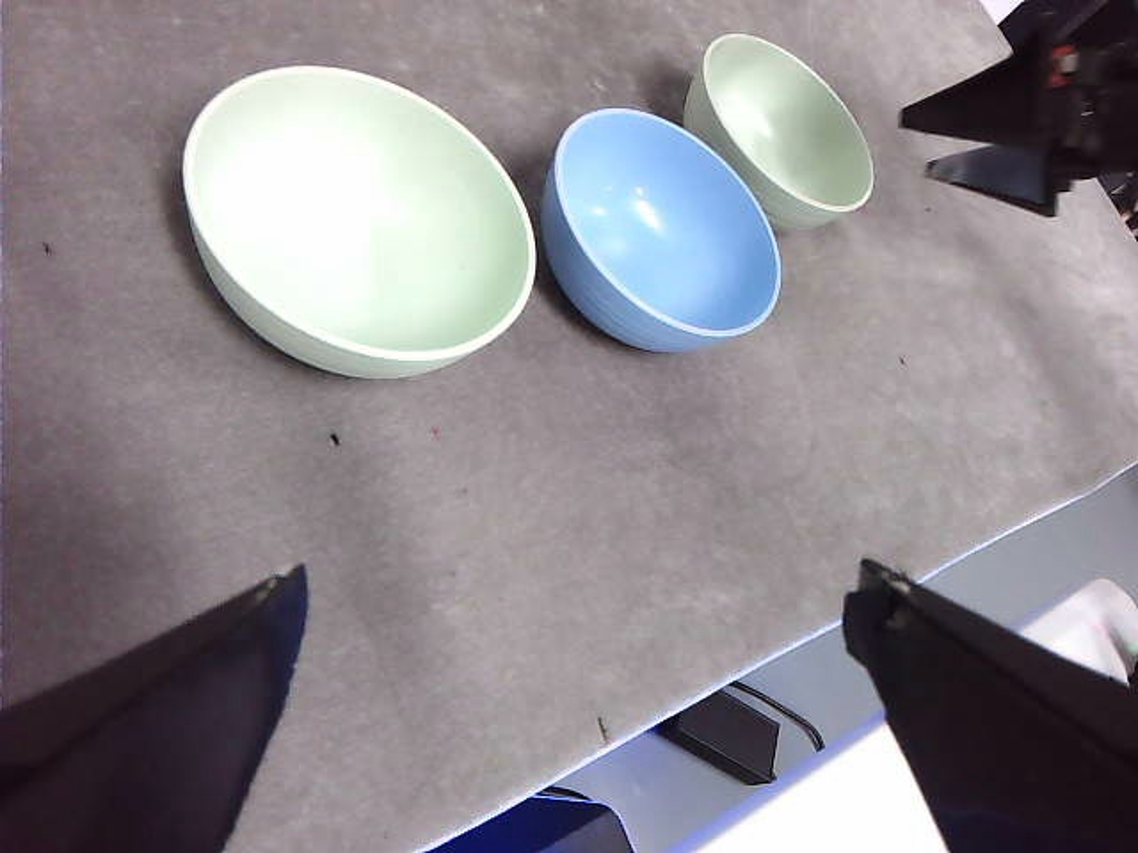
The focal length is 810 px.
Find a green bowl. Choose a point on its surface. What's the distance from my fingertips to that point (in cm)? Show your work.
Where the fingertips would meet: pixel (581, 590), depth ≈ 13.3 cm
Green bowl: pixel (760, 107), depth ≈ 56.8 cm
Forward = object depth - fingertip depth = 56.8 - 13.3 = 43.5 cm
Right of the fingertips ≈ 12.5 cm
Down from the fingertips ≈ -25.1 cm
Distance = sqrt(forward^2 + right^2 + down^2) = sqrt(43.5^2 + 12.5^2 + (-25.1)^2) = 51.8 cm
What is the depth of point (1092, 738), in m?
0.081
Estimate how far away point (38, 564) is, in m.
0.260
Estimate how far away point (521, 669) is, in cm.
32.5
